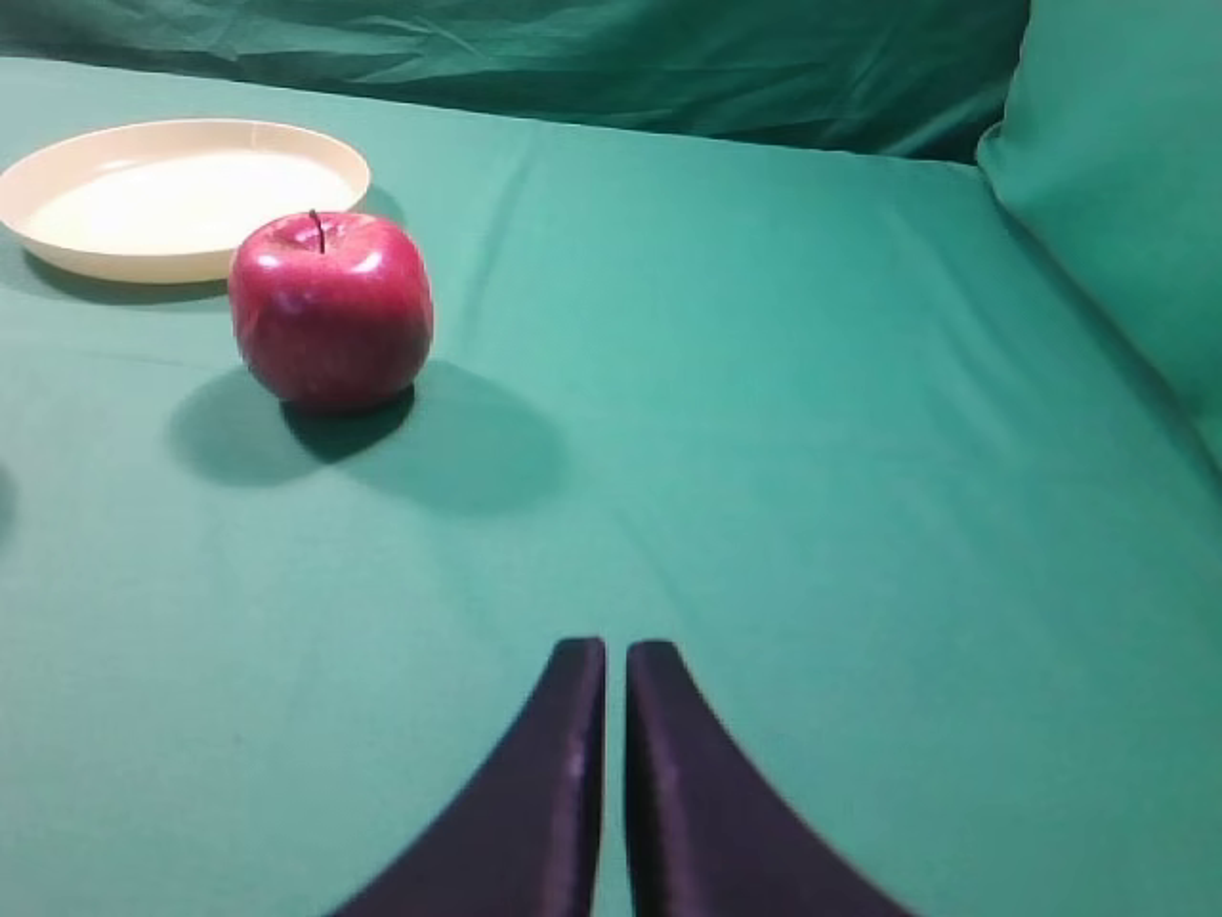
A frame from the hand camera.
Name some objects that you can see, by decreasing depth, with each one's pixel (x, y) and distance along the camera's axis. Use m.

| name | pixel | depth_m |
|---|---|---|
| beige plate | [168, 201] | 0.524 |
| red apple | [333, 312] | 0.340 |

